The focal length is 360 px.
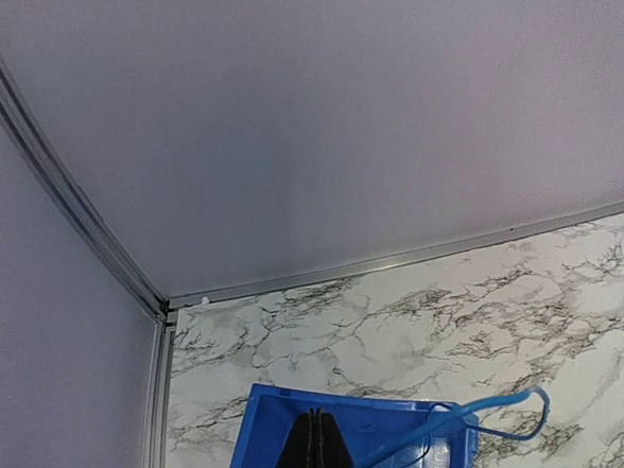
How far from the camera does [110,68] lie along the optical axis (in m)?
0.314

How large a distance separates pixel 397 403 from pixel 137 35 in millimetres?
442

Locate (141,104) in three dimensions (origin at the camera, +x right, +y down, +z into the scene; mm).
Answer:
(-189, -145, 352)

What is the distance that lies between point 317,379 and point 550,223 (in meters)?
0.477

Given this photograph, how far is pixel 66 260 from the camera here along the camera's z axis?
406 millimetres

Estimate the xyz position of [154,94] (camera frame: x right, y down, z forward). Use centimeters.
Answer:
(-17.2, -15.2, 34.6)

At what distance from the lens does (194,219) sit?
0.481 metres

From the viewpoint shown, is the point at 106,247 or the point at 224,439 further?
the point at 106,247

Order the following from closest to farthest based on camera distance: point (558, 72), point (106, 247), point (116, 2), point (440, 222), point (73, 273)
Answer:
point (116, 2)
point (558, 72)
point (73, 273)
point (106, 247)
point (440, 222)

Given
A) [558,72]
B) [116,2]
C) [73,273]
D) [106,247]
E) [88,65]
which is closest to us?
[116,2]

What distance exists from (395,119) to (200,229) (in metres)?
0.303

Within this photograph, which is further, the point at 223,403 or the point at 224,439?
the point at 223,403

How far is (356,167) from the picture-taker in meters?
0.447

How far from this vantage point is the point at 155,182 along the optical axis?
42.8 cm

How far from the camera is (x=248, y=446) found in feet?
0.991

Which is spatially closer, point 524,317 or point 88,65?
point 88,65

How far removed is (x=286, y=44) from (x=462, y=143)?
0.840ft

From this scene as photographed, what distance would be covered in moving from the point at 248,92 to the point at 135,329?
16.64 inches

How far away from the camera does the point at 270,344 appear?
0.498 m

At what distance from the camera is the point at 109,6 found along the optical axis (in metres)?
0.267

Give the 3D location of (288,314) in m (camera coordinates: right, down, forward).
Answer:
(-0.036, 0.121, 0.527)

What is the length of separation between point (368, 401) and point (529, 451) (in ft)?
0.751

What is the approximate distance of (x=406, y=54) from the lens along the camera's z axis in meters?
0.344
